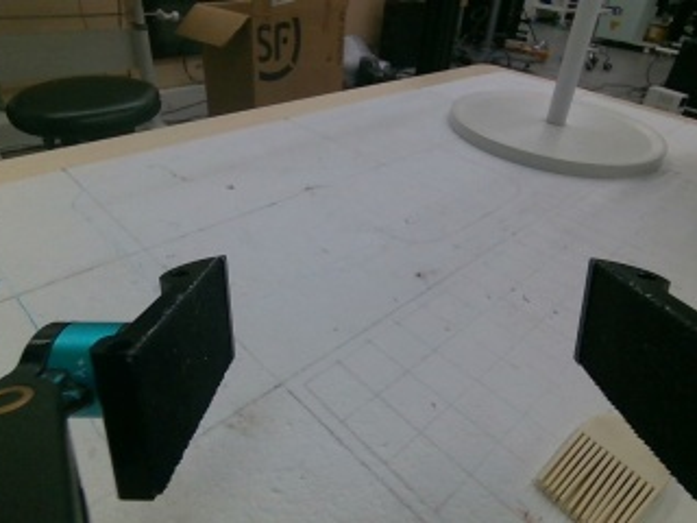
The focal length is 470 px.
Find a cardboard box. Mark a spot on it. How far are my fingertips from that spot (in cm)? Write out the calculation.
Where the fingertips would meet: at (399, 292), depth: about 11.4 cm
Cardboard box: at (273, 49), depth: about 167.3 cm
Forward = object depth - fingertip depth = 167.3 - 11.4 = 155.9 cm
Right of the fingertips: about -31.6 cm
Down from the fingertips: about -76.2 cm
Distance = sqrt(forward^2 + right^2 + down^2) = sqrt(155.9^2 + (-31.6)^2 + (-76.2)^2) = 176.4 cm
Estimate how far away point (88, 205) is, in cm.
29.9
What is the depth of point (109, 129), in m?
1.011
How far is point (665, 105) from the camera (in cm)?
269.8
